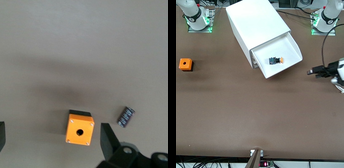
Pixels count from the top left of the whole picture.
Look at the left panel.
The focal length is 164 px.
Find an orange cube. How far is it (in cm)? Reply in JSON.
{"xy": [79, 127], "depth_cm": 47.4}
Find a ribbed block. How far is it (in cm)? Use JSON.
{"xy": [126, 116], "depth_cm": 51.1}
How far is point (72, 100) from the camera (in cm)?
52.3
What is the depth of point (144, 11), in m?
0.471
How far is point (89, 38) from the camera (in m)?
0.485
